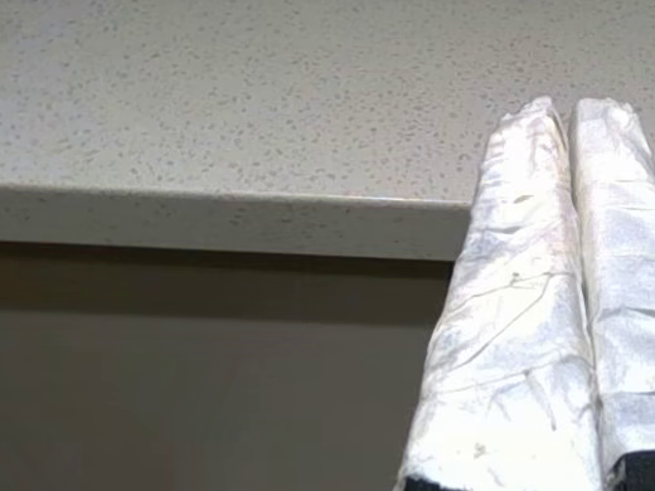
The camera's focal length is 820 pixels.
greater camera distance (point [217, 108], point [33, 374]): Point [33, 374].
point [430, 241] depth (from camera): 0.378 metres.
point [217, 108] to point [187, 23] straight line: 0.084 metres.
